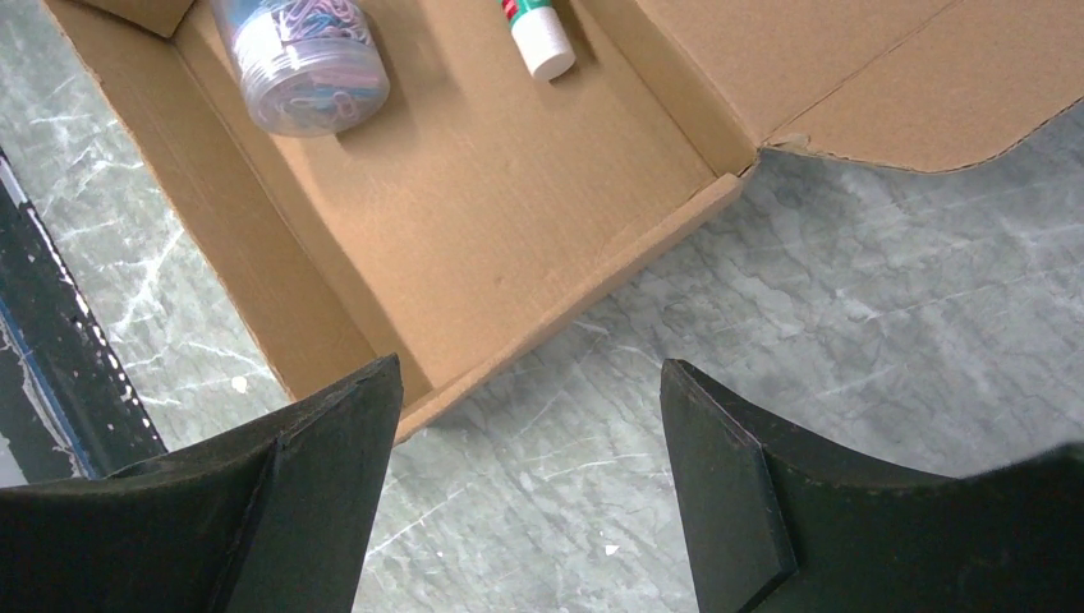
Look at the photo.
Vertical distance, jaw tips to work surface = 3.9 inches
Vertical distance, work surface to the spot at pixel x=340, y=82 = 1.5 inches
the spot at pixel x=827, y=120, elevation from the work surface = 2.7 inches
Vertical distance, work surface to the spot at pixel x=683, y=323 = 0.0 inches
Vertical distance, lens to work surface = 9.3 inches
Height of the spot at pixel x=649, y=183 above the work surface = 0.0 inches
